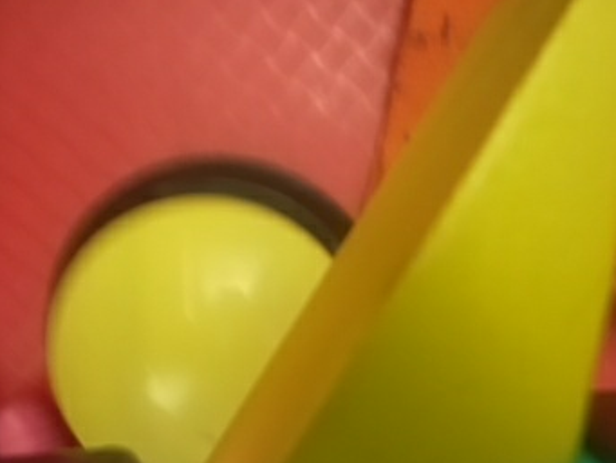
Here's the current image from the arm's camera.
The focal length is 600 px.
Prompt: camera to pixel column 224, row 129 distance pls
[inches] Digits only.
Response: 5.9

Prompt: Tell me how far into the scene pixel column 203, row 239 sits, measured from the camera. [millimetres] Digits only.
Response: 127

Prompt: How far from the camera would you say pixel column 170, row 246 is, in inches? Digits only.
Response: 5.0

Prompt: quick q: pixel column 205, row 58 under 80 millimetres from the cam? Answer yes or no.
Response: No.

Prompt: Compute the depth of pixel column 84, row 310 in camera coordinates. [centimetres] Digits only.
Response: 12.7

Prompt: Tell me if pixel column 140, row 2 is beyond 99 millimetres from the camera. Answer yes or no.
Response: Yes.

